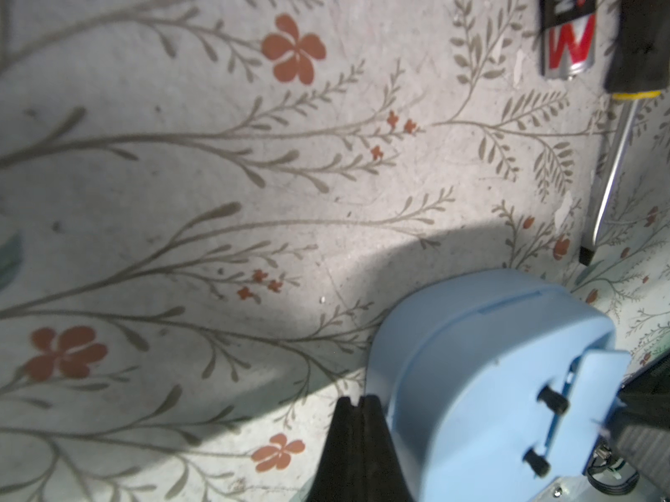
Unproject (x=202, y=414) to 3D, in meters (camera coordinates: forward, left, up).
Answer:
(0.089, 0.040, -0.047)

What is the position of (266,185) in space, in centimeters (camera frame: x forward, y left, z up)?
(7.3, 1.7, 1.6)

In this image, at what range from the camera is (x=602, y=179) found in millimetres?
117

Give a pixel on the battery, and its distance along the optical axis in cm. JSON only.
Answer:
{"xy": [568, 43], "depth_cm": 8.2}

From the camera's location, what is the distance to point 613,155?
111 mm

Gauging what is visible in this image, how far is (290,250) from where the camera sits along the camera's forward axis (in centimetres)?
8.1

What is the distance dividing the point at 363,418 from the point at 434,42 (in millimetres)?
101

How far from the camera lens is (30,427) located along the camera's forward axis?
72mm

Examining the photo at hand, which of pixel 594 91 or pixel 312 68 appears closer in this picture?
pixel 312 68

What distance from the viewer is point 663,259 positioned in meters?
0.173

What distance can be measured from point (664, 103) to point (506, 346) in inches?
5.82

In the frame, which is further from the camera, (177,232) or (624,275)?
(624,275)

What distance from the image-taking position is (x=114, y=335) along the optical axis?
72 millimetres

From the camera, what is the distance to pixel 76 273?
0.214ft

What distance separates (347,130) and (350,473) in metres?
0.078

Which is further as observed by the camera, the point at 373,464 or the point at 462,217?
the point at 462,217

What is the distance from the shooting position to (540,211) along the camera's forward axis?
0.373 ft

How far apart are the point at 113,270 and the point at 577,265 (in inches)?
7.45
